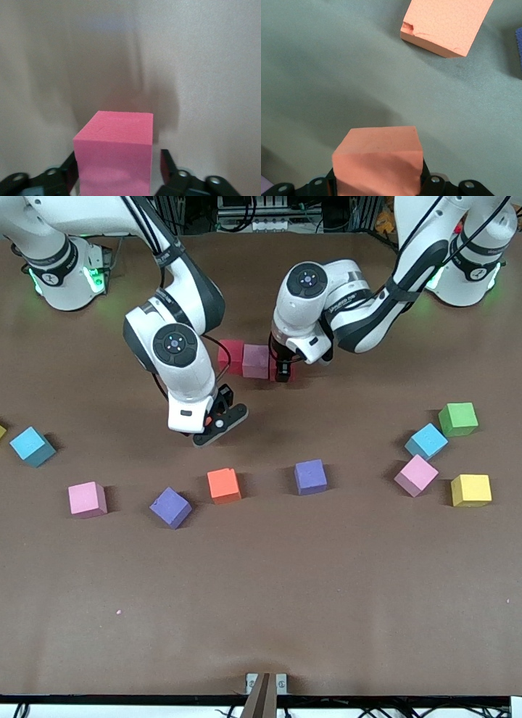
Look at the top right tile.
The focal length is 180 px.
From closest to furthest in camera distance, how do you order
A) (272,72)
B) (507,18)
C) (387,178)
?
(387,178), (507,18), (272,72)

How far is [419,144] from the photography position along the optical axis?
12.4 cm

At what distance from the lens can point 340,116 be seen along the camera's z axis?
0.226 meters

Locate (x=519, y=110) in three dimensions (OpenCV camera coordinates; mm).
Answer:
(151, 15, 210)

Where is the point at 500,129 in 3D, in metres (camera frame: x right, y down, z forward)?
(0.132, 0.038, 0.216)

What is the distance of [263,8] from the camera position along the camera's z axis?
209 mm

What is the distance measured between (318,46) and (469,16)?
0.540ft

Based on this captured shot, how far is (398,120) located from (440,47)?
4.13 inches

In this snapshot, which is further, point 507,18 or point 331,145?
point 331,145

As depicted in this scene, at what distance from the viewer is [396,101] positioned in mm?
218

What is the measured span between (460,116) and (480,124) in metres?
0.026

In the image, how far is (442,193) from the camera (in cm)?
10.0

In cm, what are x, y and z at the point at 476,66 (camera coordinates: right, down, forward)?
(9.8, -3.6, 20.4)

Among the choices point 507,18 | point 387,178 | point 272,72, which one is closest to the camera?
point 387,178

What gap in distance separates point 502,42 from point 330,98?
0.689 ft

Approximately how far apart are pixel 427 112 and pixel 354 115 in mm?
89

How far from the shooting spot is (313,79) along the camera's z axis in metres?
0.220

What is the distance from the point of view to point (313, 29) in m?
0.209

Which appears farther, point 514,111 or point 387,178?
point 514,111

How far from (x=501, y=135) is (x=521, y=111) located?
0.118ft

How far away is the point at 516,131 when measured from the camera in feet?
0.705

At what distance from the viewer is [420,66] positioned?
20.9cm

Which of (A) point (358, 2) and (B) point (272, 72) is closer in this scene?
(A) point (358, 2)
